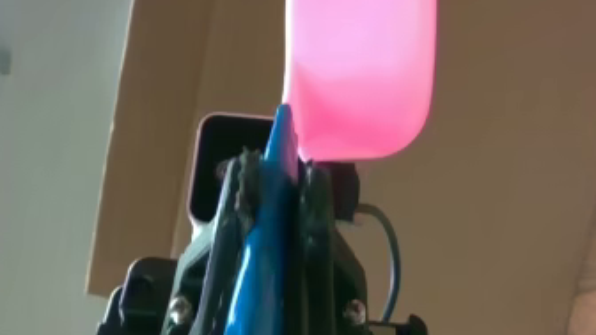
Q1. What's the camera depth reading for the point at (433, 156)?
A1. About 863 mm

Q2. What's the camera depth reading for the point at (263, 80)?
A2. About 879 mm

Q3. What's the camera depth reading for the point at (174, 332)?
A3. About 147 mm

